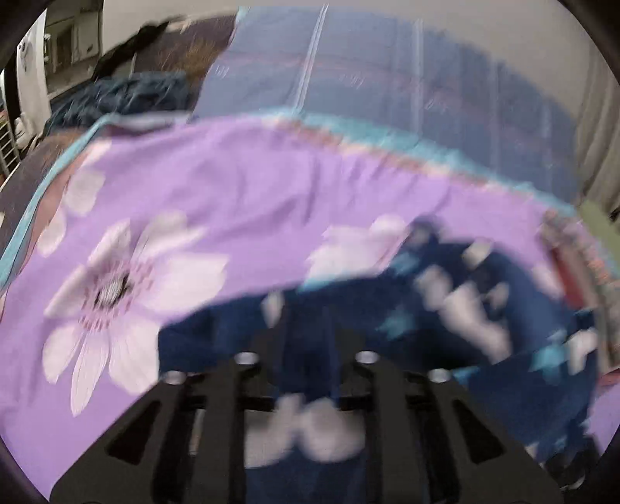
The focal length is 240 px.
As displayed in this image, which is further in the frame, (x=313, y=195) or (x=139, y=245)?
(x=313, y=195)

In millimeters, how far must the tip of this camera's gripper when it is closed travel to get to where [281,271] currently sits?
89

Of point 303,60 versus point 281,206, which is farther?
point 303,60

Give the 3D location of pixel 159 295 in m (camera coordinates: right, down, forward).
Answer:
(-0.133, 0.037, 0.182)

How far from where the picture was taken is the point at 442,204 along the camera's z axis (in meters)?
0.403

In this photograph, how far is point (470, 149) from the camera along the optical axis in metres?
0.549

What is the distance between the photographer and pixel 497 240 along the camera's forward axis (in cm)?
30.4

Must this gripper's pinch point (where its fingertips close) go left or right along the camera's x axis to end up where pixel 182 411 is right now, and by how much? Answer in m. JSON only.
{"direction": "left", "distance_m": 0.039}

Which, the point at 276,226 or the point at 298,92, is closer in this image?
the point at 276,226

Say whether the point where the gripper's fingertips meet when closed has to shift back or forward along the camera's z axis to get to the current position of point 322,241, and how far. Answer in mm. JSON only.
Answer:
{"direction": "forward", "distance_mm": 143}

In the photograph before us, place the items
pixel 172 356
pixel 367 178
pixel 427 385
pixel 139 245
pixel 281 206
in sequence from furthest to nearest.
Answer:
pixel 367 178 > pixel 281 206 > pixel 139 245 > pixel 172 356 > pixel 427 385

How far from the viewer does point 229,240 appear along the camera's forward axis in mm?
256

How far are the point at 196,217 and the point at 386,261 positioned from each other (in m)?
0.234

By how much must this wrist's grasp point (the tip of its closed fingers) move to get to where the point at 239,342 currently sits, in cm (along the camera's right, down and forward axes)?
(-4.0, 1.7, -0.1)

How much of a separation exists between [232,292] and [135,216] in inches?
7.56

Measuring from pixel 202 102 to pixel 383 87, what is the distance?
483mm

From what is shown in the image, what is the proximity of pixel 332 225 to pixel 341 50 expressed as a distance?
22.96 inches

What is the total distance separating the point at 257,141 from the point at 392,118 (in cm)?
38.3

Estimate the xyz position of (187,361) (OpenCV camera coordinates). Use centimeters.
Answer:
(-6.5, 5.8, 10.9)

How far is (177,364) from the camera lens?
0.348 ft

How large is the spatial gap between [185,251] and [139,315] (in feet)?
0.277

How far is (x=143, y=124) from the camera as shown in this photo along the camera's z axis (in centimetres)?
31.0

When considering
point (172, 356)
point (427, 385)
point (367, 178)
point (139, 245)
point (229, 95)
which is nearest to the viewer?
point (427, 385)

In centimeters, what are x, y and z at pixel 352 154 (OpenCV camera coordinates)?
(8.9, -20.0, 44.8)

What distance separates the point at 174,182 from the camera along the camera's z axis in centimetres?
29.2

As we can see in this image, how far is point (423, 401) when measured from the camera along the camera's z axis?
0.207 ft

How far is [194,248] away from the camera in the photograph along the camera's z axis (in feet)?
0.762
